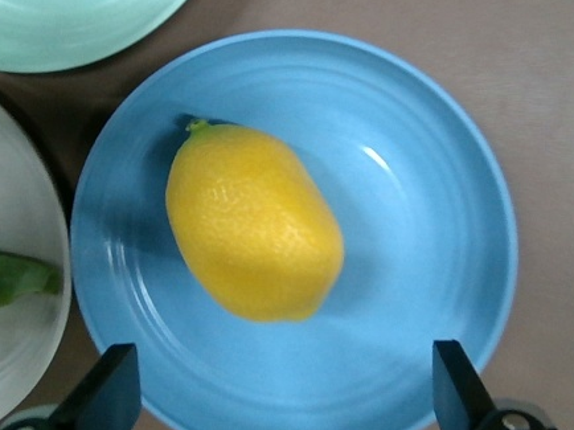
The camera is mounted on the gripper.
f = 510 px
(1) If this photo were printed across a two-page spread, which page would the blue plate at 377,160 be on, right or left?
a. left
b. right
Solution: b
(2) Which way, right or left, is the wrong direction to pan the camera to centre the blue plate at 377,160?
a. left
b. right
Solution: a
